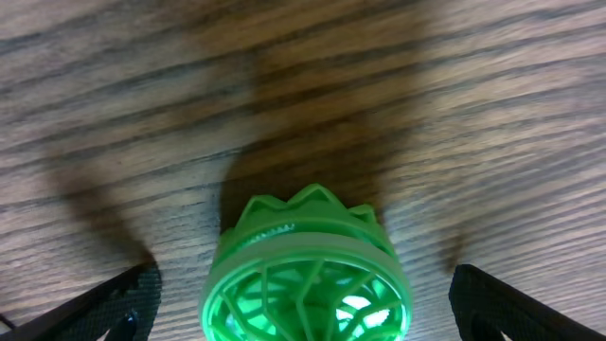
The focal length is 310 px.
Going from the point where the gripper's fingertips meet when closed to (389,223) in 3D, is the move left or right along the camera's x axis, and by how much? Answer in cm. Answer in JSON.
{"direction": "right", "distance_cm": 2.6}

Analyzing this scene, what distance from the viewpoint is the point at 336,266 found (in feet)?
0.216

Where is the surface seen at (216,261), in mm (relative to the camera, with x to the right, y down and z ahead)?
(-20, 22, 72)

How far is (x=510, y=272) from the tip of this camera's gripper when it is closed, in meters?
0.072

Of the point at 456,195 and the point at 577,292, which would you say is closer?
the point at 456,195

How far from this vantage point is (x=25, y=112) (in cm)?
6.9

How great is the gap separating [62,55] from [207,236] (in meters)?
0.055

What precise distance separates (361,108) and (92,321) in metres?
0.077

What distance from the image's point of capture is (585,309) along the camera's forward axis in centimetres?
11.5

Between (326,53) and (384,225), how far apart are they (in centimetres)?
5.2

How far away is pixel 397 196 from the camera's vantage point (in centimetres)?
8.5

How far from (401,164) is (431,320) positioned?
0.070 meters

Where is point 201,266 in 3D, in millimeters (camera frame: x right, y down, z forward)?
(-31, 30, 95)

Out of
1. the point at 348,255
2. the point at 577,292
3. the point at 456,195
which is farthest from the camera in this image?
the point at 577,292

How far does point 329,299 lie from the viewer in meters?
0.067

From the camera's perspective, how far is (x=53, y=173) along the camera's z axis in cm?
7.7

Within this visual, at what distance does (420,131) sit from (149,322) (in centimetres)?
9.4

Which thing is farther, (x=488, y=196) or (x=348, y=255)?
(x=488, y=196)

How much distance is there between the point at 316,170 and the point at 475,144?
0.136 ft

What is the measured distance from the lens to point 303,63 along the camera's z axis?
0.067m

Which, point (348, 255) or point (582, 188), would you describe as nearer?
point (348, 255)

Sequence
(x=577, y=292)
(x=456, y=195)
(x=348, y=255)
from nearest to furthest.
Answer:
1. (x=348, y=255)
2. (x=456, y=195)
3. (x=577, y=292)

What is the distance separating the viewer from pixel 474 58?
0.068m

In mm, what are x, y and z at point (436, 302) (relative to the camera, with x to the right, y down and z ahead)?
(48, 48, 109)

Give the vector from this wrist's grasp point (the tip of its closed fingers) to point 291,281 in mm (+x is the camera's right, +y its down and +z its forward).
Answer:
(-2, -11, -29)

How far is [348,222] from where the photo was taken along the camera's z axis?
0.237 ft
